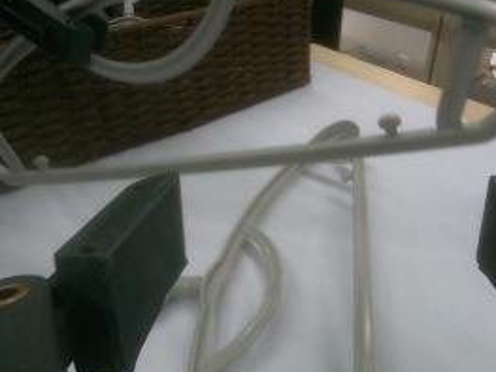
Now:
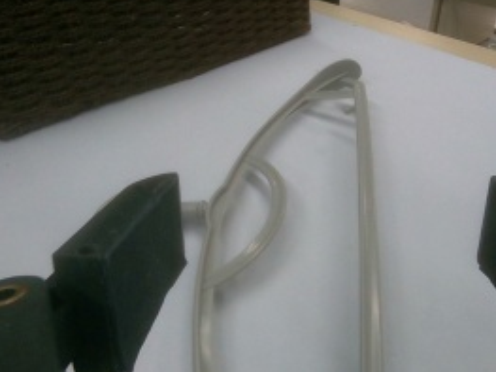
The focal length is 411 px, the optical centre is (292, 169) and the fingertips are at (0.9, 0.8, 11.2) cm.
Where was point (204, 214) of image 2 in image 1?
[199, 291]
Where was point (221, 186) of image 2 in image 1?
[217, 259]
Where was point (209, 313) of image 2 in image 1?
out of view
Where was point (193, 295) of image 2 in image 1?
out of view
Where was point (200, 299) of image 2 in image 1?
out of view
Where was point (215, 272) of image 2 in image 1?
[208, 360]
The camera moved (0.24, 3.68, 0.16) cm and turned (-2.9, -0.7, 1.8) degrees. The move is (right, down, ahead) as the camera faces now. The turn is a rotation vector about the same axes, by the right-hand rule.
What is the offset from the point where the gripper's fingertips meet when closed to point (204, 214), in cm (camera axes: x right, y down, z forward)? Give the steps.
Match in image 1: (199, 291)
Lens distortion: small
With the camera's turn undone = (199, 291) rotated by (2.9, 0.7, -1.8) degrees = (209, 271)
Parallax in y = 271 − 214 = 57 px
Pixels from centre = 271 − 169 = 102 px
Depth = (focal length × move down − pixels from centre × move ahead) / parallax = (411 × 3.68 − 102 × 0.16) / 57 = (1512.48 − 16.32) / 57 = 1496.16 / 57 = 26.2 cm
Right of the camera = (x − centre x) × depth / focal length = (204 − 292) × 26.2 / 411 = -5.6 cm
Down from the camera = (y − centre y) × depth / focal length = (214 − 169) × 26.2 / 411 = 2.9 cm
Offset = (right, down, depth) − fingertips = (-5.6, 2.9, 26.2) − (0.9, 0.8, 11.2) = (-6.5, 2.1, 15.0) cm
Between the fingers? no
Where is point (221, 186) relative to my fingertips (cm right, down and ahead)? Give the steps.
Match in image 1: (217, 259)
Lens distortion: small
With the camera's turn undone = (217, 259) rotated by (2.9, 0.7, -1.8) degrees = (225, 239)
Parallax in y = 239 − 186 = 53 px
Pixels from centre = 239 − 169 = 70 px
Depth = (focal length × move down − pixels from centre × move ahead) / parallax = (411 × 3.68 − 70 × 0.16) / 53 = (1512.48 − 11.2) / 53 = 1501.28 / 53 = 28.3 cm
Right of the camera = (x − centre x) × depth / focal length = (221 − 292) × 28.3 / 411 = -4.9 cm
Down from the camera = (y − centre y) × depth / focal length = (186 − 169) × 28.3 / 411 = 1.2 cm
Offset = (right, down, depth) − fingertips = (-4.9, 1.2, 28.3) − (0.9, 0.8, 11.2) = (-5.8, 0.4, 17.1) cm
Between the fingers? no
